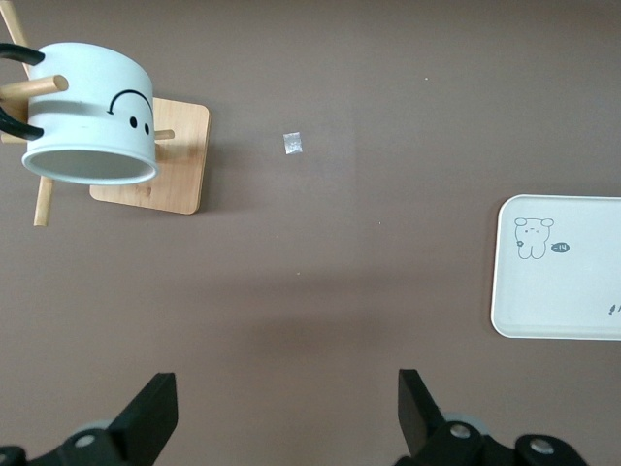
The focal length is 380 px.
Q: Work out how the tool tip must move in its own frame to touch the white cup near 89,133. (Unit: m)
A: 0.153 m left / 0.128 m up / 0.119 m forward
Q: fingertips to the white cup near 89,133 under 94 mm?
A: no
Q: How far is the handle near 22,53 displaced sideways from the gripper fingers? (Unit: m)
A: 0.192 m left
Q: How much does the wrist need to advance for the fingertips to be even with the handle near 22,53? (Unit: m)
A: 0.112 m
